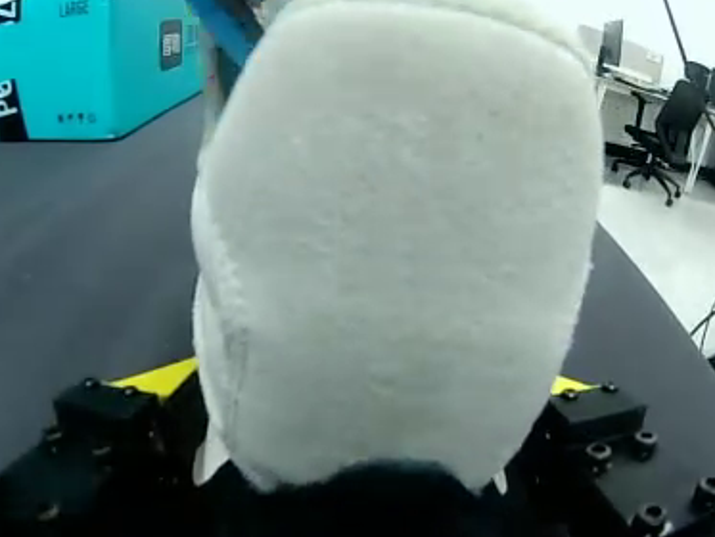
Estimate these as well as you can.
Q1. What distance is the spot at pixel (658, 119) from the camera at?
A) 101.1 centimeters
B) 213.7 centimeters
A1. B

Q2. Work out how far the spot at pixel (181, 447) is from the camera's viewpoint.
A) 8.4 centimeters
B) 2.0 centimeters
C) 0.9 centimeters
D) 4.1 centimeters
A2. A

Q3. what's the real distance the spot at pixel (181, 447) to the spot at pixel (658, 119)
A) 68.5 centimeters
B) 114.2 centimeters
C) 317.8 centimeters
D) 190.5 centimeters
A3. C

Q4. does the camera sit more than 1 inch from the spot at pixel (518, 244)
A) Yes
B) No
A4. A

